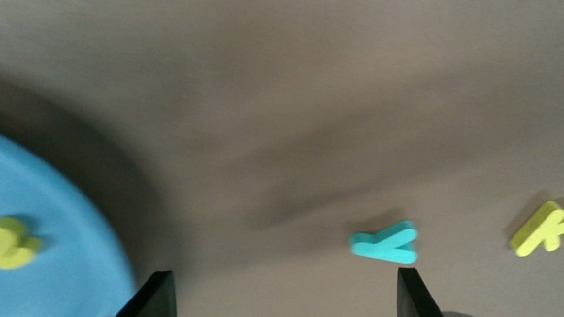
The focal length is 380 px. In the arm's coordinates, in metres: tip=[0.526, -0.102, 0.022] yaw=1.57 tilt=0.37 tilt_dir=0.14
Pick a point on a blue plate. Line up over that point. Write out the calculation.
Blue plate: pixel (77, 281)
Spot straight below the gripper: (287, 231)
Gap right in the image ≈ -0.107 m
Gap up in the image ≈ -0.019 m
Image right, in the arm's axes = (cos(yaw), sin(yaw)) = (cos(1.57), sin(1.57)) = (0.001, 1.000)
Image up, in the arm's axes = (-sin(yaw), cos(yaw)) = (-1.000, 0.001)
Move = gap right × image right + gap up × image up = -0.107 × (0.001, 1.000) + (-0.019) × (-1.000, 0.001) = (0.019, -0.107) m
Goal = tip + move = (0.526, -0.102) + (0.019, -0.107) = (0.545, -0.209) m
Length of the move = √(0.019² + (-0.107)²) = 0.109 m
Lined up already (within 0.02 m)? 0.109 ≥ 0.02, so no
